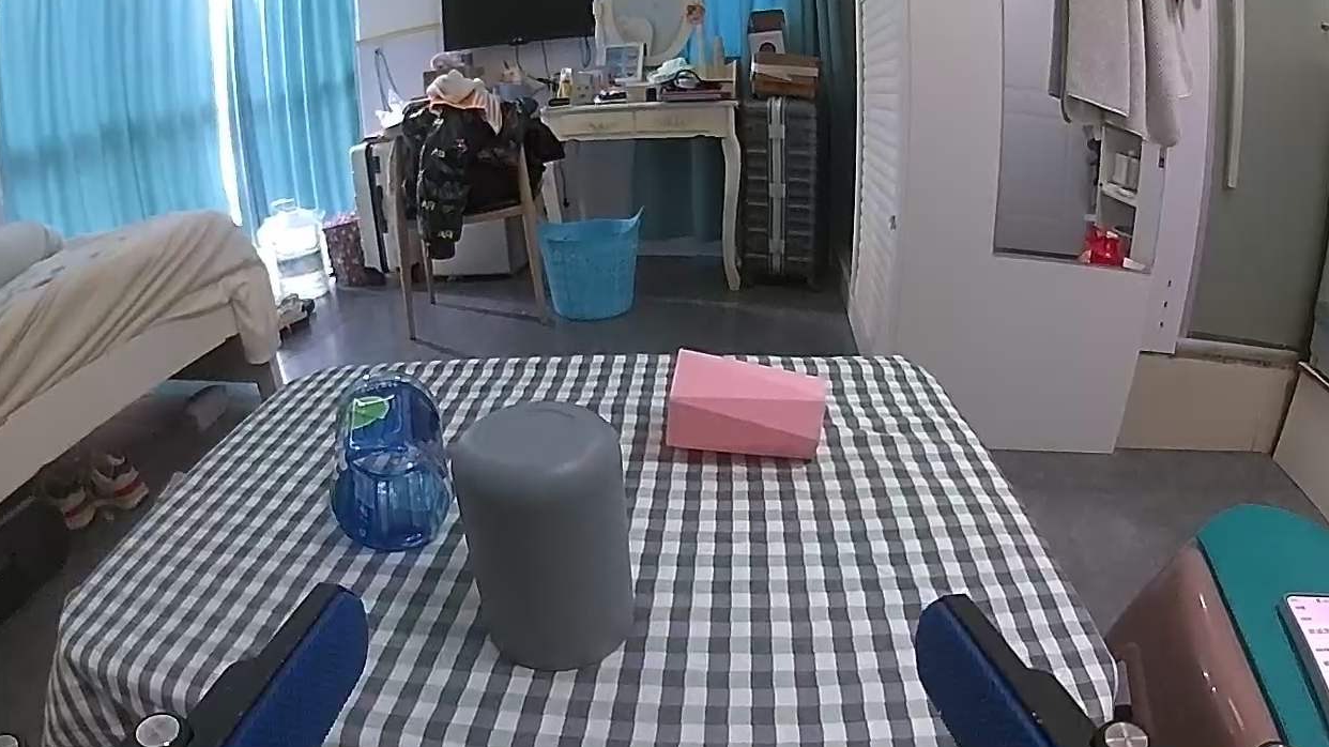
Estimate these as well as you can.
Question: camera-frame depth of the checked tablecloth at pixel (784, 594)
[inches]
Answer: 12.1 in

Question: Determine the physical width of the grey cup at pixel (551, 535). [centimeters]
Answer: 6.5 cm

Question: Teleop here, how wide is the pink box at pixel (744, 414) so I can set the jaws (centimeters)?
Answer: 5.9 cm

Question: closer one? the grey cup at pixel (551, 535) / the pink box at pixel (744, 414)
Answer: the grey cup

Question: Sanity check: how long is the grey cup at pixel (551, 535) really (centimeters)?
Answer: 11.7 cm

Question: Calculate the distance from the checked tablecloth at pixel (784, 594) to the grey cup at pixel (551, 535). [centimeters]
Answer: 13.1 cm

